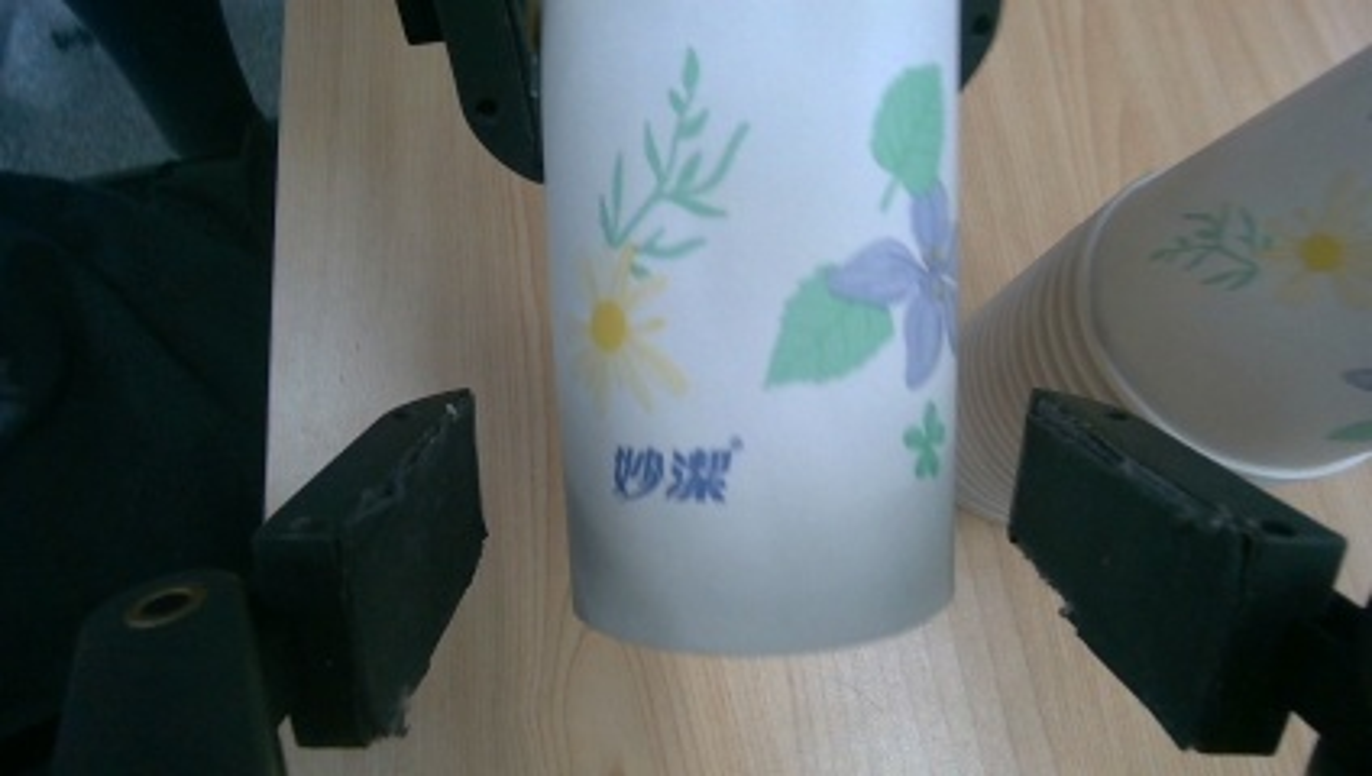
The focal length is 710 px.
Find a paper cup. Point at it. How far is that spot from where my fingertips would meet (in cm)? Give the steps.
Where the fingertips would meet: pixel (740, 428), depth: about 11.2 cm
Paper cup: pixel (755, 153), depth: about 6.3 cm
Forward = object depth - fingertip depth = 6.3 - 11.2 = -4.9 cm
Right of the fingertips: about -0.3 cm
Down from the fingertips: about -2.7 cm
Distance = sqrt(forward^2 + right^2 + down^2) = sqrt((-4.9)^2 + (-0.3)^2 + (-2.7)^2) = 5.6 cm
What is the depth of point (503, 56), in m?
0.088
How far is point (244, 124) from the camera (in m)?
0.459
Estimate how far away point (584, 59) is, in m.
0.078
